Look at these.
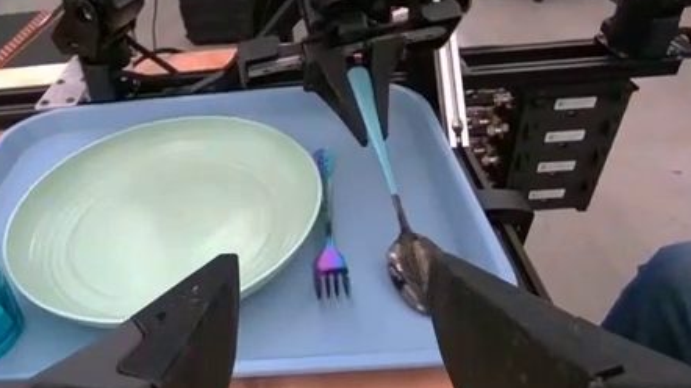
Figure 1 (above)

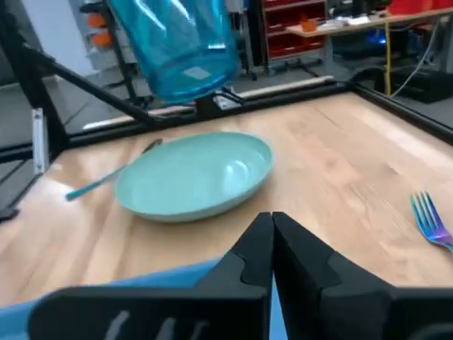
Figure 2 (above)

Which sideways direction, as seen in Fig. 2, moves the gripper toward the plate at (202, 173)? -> Left.
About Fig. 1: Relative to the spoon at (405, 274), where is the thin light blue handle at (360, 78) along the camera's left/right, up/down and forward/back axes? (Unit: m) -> Left by 0.023 m / up by 0.148 m / forward by 0.056 m.
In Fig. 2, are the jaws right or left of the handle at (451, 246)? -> Left.
